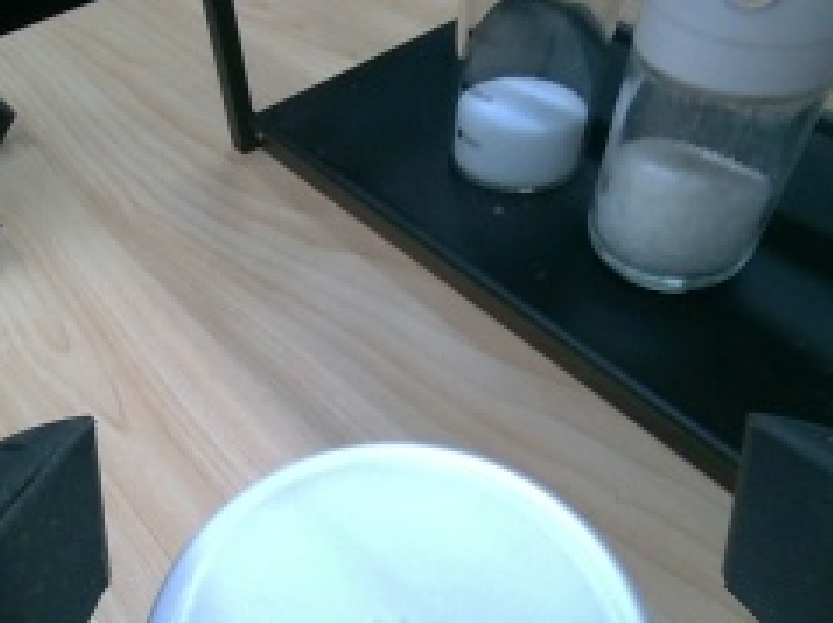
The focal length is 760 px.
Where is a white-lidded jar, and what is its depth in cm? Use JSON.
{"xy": [743, 40], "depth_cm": 20.1}
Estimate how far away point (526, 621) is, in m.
0.089
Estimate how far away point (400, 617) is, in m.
0.090
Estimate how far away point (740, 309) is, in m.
0.273
